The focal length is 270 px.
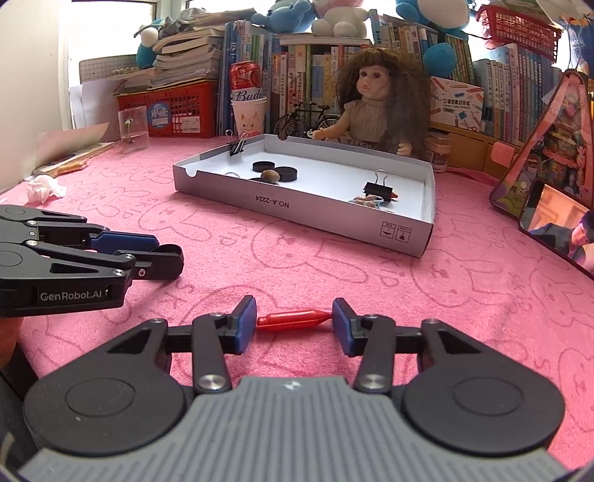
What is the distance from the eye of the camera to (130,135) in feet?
1.713

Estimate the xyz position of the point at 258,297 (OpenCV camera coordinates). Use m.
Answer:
(-0.024, 0.042, 0.188)

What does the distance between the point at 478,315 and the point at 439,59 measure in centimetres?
50.8

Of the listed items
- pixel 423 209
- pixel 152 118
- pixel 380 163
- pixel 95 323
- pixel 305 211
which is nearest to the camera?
pixel 95 323

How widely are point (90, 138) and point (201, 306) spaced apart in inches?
26.93

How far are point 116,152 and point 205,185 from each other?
0.450 meters

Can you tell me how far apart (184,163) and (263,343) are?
10.69 inches

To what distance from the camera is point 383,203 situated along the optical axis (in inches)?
12.85

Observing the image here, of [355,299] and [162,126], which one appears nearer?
[355,299]

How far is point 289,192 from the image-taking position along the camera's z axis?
10.20 inches

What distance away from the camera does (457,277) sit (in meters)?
0.209

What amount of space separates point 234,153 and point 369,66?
0.279 metres

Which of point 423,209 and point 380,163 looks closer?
point 423,209

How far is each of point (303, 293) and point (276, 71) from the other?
567 mm

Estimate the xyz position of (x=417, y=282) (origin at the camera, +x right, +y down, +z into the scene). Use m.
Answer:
(0.100, 0.037, 0.204)

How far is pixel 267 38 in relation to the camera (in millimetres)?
531

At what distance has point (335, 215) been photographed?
9.79 inches

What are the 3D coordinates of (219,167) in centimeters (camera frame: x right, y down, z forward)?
(-11.1, -10.3, 39.6)

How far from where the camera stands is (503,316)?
164 millimetres

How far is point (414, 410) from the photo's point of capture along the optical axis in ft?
0.145

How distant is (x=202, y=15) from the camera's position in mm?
520

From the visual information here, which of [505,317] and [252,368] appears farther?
[505,317]

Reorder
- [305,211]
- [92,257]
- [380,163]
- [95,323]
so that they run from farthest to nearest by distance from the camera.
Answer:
[380,163] > [305,211] > [95,323] > [92,257]
